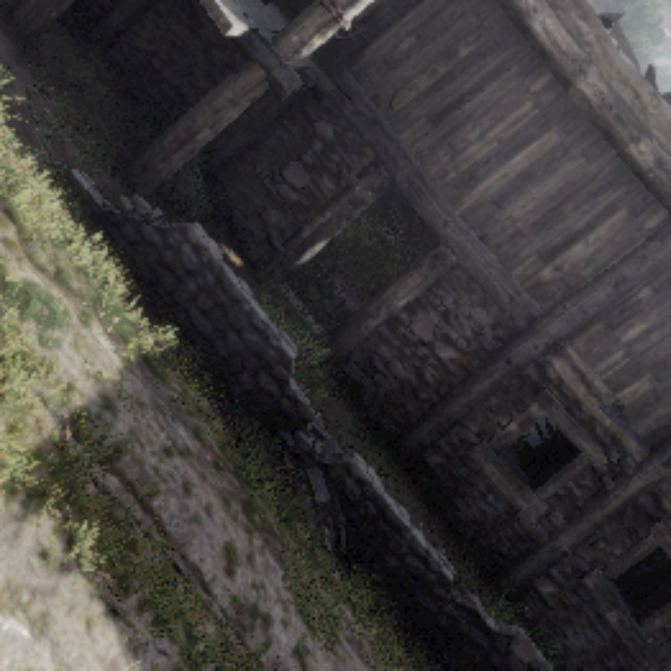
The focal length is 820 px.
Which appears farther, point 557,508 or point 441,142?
point 557,508

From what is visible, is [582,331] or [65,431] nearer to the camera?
[65,431]

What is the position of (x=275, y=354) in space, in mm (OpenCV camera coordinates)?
(-661, 180, 8556)

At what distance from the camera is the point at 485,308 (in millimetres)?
11748

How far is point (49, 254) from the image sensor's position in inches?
273

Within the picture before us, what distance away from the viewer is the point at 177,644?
5.58 m

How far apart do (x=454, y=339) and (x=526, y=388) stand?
3.95 ft

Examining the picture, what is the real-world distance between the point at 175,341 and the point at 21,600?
3540 millimetres

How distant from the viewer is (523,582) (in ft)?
41.0

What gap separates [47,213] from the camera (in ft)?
23.7

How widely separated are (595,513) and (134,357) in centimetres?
775

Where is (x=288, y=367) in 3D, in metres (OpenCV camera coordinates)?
(-0.53, 0.31, 8.59)

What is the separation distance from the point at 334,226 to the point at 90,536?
7066mm

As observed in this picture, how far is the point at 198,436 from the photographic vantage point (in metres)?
7.38

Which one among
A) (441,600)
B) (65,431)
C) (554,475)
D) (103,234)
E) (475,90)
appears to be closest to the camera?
(65,431)

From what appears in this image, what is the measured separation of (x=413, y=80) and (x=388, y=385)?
14.1ft

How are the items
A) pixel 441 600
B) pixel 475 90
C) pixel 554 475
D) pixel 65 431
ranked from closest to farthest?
pixel 65 431 → pixel 441 600 → pixel 475 90 → pixel 554 475

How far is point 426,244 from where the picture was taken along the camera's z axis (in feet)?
67.5

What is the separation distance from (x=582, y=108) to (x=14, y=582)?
9.29 meters

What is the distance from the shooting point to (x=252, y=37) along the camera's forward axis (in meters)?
9.06

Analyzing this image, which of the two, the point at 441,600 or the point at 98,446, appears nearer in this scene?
the point at 98,446

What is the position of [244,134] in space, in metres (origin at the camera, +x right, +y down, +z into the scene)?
(-1.33, -2.89, 11.48)

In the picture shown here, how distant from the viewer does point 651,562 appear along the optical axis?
14.4 meters
